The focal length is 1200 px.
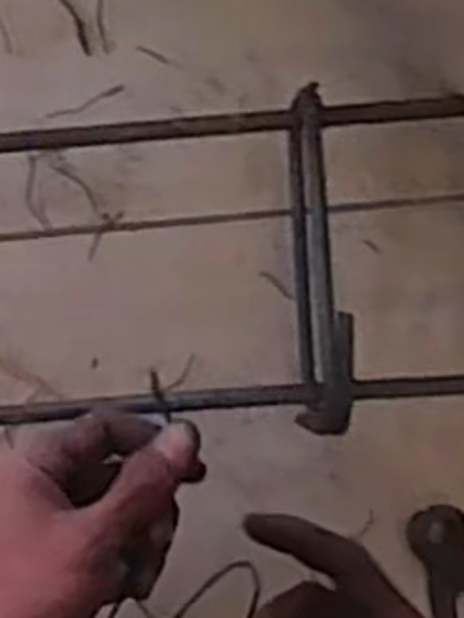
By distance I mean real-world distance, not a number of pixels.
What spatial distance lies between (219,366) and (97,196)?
3.92 inches

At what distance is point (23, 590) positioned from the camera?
0.388 metres

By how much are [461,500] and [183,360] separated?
0.500ft

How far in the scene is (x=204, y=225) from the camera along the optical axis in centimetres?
58.3

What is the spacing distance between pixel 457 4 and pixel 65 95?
196 mm

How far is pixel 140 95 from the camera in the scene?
579 mm

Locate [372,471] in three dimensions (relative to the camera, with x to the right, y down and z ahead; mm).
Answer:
(68, 79, 587)

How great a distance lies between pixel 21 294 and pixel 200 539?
0.479 feet

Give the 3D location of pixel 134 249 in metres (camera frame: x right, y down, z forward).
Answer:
(-0.047, -0.028, 0.578)

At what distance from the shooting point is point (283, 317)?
57.7 centimetres

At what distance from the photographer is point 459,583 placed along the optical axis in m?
0.583

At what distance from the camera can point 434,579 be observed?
58.2 centimetres

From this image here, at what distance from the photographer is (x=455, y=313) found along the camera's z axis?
1.919 feet

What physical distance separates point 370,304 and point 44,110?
0.182 metres

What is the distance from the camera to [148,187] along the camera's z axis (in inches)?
22.86

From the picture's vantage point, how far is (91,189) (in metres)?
0.576

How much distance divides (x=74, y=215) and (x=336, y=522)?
0.640 ft

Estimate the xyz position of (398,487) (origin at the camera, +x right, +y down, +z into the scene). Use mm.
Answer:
(81, 87, 588)
